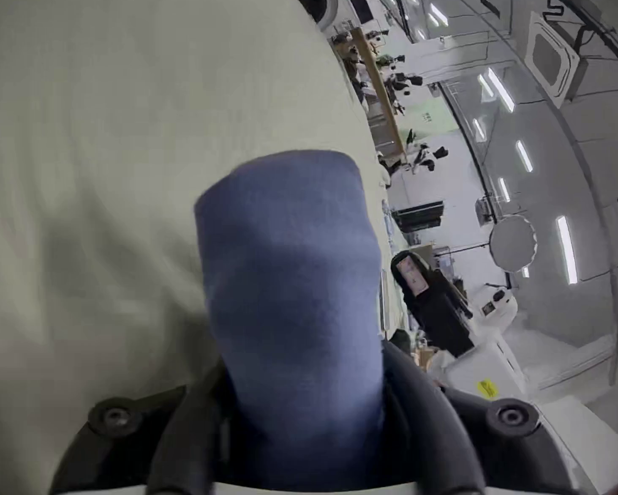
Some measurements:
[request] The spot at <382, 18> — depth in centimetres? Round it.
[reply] about 460 cm
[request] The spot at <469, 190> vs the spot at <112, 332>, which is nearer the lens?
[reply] the spot at <112, 332>
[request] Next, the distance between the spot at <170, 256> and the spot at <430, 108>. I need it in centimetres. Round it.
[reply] about 606 cm
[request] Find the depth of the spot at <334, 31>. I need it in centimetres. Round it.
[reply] about 100 cm
